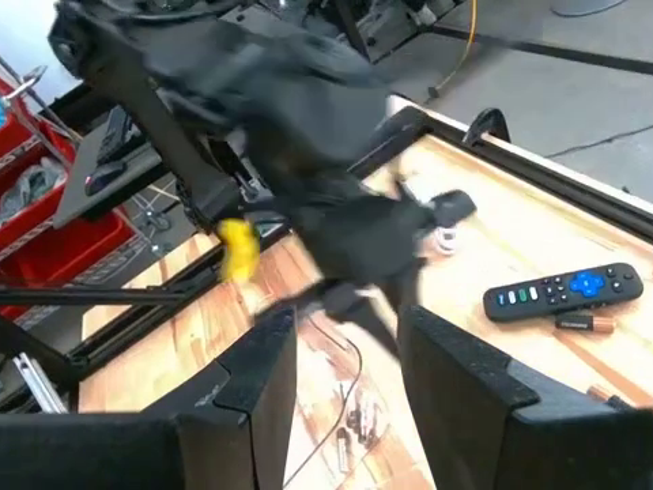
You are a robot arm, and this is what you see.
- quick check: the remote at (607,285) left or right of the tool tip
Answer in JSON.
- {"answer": "right"}
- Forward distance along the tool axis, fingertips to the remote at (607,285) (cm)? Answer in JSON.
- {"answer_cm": 28.2}
